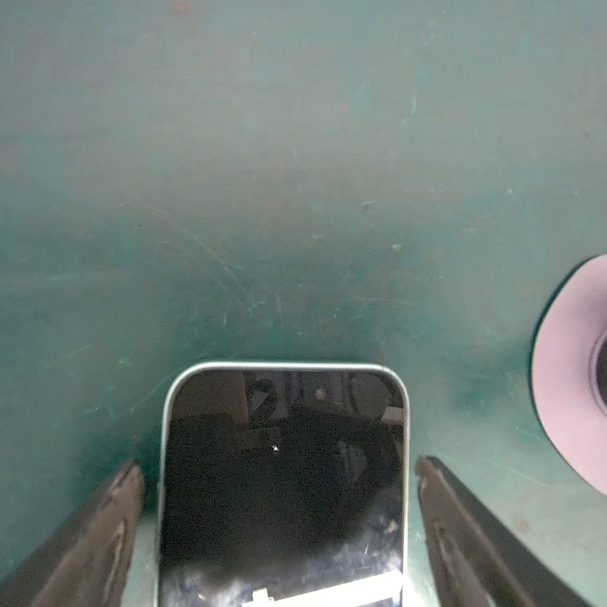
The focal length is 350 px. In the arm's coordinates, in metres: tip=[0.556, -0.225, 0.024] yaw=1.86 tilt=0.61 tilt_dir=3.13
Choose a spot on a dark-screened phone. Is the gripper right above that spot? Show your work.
Dark-screened phone: pixel (281, 469)
Where the gripper would land: (269, 471)
Error right in the picture: about 0.003 m
Error up in the picture: about 0.001 m
Picture right, in the arm's axes = (cos(yaw), sin(yaw)) = (cos(1.86), sin(1.86)) = (-0.285, 0.958)
Picture up, in the arm's axes = (-sin(yaw), cos(yaw)) = (-0.958, -0.285)
Move = error right * picture right + error up * picture up = 0.003 * (-0.285, 0.958) + 0.001 * (-0.958, -0.285) = (-0.002, 0.003) m
Target = tip + move = (0.556, -0.225) + (-0.002, 0.003) = (0.554, -0.222) m
Distance to move = sqrt((-0.002)^2 + 0.003^2) = 0.004 m
Lined up (within 0.02 m)? 0.004 < 0.02, so yes
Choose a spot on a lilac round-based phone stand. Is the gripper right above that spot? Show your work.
Lilac round-based phone stand: pixel (569, 415)
Where the gripper would land: (269, 471)
Error right in the picture: about 0.114 m
Error up in the picture: about 0.008 m
Picture right, in the arm's axes = (cos(yaw), sin(yaw)) = (cos(1.86), sin(1.86)) = (-0.285, 0.958)
Picture up, in the arm's axes = (-sin(yaw), cos(yaw)) = (-0.958, -0.285)
Move = error right * picture right + error up * picture up = 0.114 * (-0.285, 0.958) + 0.008 * (-0.958, -0.285) = (-0.040, 0.107) m
Target = tip + move = (0.556, -0.225) + (-0.040, 0.107) = (0.516, -0.118) m
Distance to move = sqrt((-0.040)^2 + 0.107^2) = 0.114 m
Lined up (within 0.02 m)? 0.114 >= 0.02, so no
